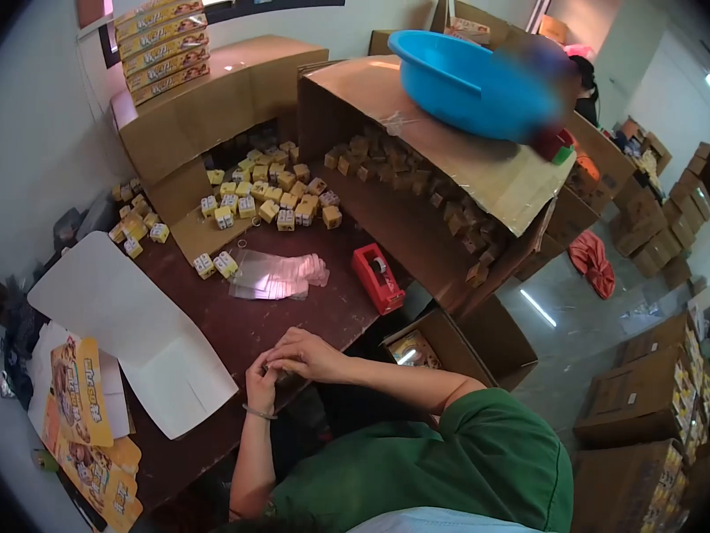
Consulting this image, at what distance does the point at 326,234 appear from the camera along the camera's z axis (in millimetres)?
704

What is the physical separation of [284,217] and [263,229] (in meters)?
0.073

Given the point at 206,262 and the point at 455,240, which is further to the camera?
the point at 455,240

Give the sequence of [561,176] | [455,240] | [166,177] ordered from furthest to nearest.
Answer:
[455,240]
[166,177]
[561,176]

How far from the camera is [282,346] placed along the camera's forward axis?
1.408 feet

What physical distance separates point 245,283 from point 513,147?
67.2cm

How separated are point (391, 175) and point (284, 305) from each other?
498 millimetres

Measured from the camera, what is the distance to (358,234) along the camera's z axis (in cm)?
70.6

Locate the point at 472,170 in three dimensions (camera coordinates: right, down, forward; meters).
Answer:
(0.201, -0.164, 0.415)

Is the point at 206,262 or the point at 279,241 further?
the point at 279,241

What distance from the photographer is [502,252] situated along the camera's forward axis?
0.657 m

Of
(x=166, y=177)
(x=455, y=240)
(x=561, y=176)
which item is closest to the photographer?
(x=561, y=176)

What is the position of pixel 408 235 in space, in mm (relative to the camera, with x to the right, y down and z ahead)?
(140, -82, 709)

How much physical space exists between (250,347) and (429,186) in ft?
2.118

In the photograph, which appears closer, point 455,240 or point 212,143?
point 212,143

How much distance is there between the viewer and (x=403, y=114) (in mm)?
470

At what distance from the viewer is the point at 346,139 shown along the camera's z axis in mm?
809

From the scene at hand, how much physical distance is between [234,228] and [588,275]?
2.089 metres

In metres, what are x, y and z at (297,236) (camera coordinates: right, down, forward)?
(-0.149, -0.077, 0.691)

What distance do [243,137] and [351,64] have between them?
460mm

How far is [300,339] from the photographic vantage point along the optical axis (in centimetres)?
42.9

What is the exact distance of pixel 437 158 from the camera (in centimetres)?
41.9

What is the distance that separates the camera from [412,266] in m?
0.665
